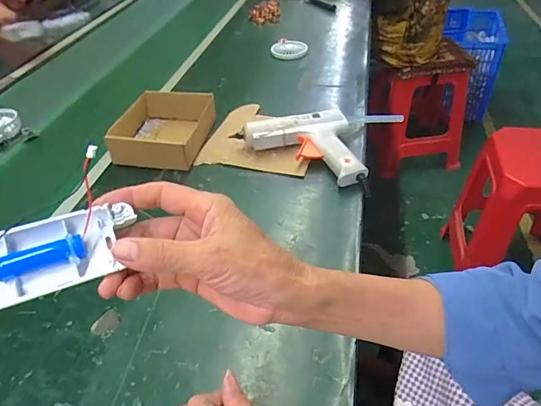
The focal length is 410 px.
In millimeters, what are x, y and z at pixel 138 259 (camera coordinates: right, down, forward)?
(-81, 35, 250)

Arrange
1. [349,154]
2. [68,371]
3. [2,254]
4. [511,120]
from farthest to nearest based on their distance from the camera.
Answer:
[511,120]
[349,154]
[68,371]
[2,254]

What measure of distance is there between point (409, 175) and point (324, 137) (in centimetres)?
117.5

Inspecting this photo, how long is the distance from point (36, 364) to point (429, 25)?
1.414 m

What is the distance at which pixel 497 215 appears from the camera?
1051mm

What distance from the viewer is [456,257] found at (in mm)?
1283

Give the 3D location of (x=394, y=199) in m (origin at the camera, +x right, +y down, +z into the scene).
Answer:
(0.654, -0.018, 2.138)

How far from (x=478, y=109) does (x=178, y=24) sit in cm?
129.5

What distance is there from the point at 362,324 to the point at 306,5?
114.4 centimetres

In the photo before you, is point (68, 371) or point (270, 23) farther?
point (270, 23)

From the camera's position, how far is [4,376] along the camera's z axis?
40.1 centimetres

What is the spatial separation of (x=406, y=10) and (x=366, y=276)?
4.235 ft

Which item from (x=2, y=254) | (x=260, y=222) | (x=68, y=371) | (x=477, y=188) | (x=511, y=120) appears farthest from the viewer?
(x=511, y=120)

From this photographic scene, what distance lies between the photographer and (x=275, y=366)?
39.7cm

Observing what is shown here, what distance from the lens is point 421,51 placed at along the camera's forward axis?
1.412m

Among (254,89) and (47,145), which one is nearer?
(47,145)

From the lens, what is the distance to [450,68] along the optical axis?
1392 millimetres

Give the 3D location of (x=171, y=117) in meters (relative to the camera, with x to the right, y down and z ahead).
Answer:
(-0.185, -0.160, 0.757)

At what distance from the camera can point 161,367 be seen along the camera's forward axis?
0.402 metres

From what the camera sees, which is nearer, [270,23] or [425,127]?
[270,23]

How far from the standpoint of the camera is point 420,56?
1421 millimetres

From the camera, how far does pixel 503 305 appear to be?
0.301 meters

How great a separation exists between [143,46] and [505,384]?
135.5 cm
